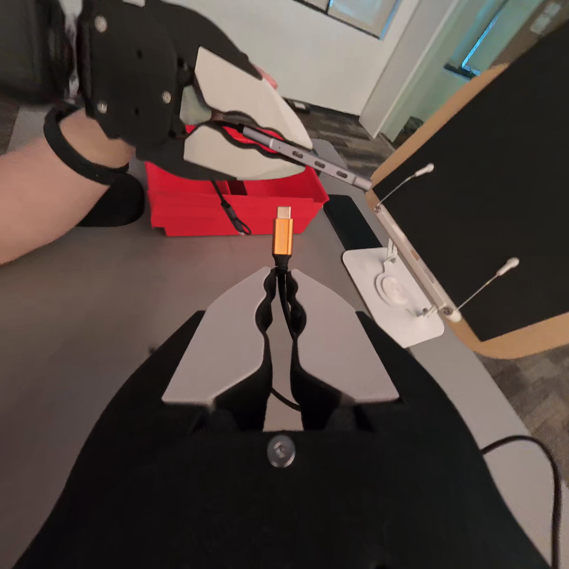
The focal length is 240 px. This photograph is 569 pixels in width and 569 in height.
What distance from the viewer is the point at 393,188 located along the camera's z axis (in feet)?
1.296

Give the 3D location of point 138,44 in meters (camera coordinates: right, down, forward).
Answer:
(-0.086, -0.142, 0.140)

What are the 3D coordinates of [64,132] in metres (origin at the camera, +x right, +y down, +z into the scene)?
(-0.190, -0.131, 0.206)

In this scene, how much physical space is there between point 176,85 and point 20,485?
0.362 m

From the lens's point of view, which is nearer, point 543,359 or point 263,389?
point 263,389

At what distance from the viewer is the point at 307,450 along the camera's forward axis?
5.0 centimetres

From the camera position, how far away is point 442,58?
2558mm

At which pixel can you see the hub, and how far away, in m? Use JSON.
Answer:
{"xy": [320, 161], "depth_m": 0.177}

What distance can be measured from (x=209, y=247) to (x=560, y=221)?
0.466 m

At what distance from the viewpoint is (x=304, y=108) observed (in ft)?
8.821

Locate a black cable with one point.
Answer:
(282,295)

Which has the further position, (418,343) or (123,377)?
(418,343)

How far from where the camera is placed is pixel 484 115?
0.319 meters

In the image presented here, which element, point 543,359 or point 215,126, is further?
point 543,359

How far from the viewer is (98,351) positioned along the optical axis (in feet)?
0.954

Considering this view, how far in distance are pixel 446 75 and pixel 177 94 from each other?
14.836 ft

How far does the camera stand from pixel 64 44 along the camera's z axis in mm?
107

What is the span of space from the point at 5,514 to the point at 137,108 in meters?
0.352

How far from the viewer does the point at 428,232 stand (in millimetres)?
352

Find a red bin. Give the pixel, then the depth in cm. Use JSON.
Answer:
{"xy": [197, 212], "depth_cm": 37.2}
